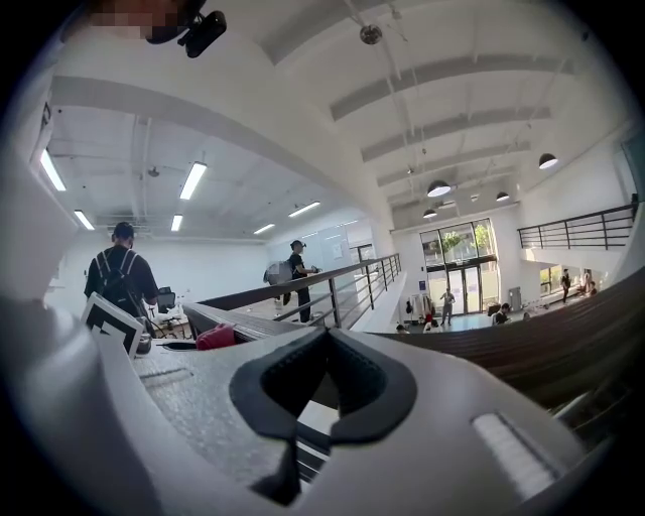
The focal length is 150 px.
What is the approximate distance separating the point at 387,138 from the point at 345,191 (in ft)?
7.358

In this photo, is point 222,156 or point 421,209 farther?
point 421,209

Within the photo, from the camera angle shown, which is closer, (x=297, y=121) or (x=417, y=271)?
(x=297, y=121)

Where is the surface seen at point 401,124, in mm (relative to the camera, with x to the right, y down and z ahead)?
(1603, -2781, 2486)

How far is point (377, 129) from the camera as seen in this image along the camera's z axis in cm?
265.8

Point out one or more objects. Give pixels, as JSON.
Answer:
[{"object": "handrail", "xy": [564, 339]}]

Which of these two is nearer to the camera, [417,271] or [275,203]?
[275,203]

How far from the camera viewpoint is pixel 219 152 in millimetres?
2353

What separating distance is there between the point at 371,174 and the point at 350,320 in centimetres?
397.7

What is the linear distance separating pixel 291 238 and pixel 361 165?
151.32 inches

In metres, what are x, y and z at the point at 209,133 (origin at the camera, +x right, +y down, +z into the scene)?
(-0.843, -0.861, 0.752)

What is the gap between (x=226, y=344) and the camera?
181mm

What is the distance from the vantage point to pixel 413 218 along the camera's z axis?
597.2 centimetres

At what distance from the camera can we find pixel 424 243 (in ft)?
20.527

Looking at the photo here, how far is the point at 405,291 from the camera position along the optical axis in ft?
21.634

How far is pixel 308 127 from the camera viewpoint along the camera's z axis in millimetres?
1548

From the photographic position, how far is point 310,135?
1.547m

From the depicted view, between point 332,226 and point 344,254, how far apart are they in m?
1.088
